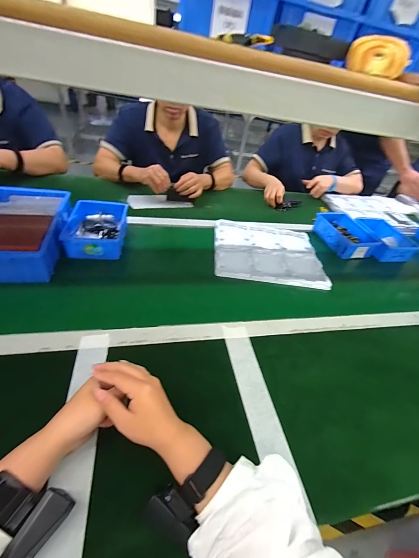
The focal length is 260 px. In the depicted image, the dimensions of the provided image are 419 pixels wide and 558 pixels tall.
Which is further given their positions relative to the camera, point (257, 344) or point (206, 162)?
point (206, 162)

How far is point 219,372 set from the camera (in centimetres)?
46.7

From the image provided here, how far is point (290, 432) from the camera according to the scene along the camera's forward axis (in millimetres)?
402

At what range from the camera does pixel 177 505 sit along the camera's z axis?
11.26 inches

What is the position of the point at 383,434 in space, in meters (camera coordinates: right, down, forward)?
(0.284, 0.255, 0.407)

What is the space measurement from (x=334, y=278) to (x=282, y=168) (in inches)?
24.04

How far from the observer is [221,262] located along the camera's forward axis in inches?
27.96

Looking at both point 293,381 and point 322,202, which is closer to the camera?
point 293,381

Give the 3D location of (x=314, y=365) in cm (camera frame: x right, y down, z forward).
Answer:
(20.8, 17.2, 50.0)

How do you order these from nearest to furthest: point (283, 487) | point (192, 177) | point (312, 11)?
point (283, 487) → point (312, 11) → point (192, 177)

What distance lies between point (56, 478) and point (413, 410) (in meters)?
0.558

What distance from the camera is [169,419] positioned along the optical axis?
1.051ft

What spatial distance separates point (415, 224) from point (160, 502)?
4.208 ft

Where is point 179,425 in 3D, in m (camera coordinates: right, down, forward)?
(-0.038, 0.186, 0.321)

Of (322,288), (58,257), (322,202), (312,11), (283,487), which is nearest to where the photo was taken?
(283,487)

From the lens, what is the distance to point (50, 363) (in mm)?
515

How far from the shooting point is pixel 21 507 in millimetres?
269

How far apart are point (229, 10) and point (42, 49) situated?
0.471 metres

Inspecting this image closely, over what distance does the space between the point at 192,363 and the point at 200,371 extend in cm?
2.0

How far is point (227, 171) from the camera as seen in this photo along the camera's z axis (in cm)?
112.4

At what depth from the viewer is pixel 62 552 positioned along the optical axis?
275 mm

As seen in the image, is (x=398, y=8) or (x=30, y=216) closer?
(x=398, y=8)

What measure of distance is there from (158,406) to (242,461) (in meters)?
0.131
